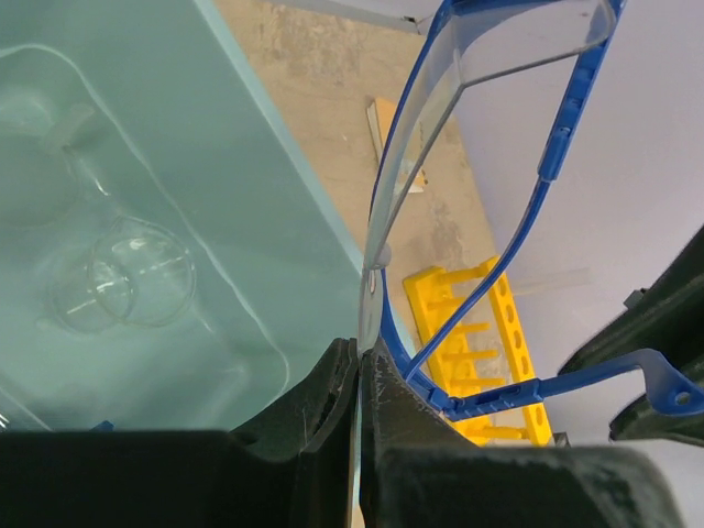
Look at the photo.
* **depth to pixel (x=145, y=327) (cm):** 32.0
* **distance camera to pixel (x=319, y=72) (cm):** 51.2
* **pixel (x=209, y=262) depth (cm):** 32.2
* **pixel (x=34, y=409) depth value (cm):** 26.7
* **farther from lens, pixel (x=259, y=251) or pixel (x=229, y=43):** pixel (x=259, y=251)
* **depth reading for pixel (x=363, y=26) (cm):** 59.5
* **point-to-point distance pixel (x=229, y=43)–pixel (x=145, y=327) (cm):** 18.8
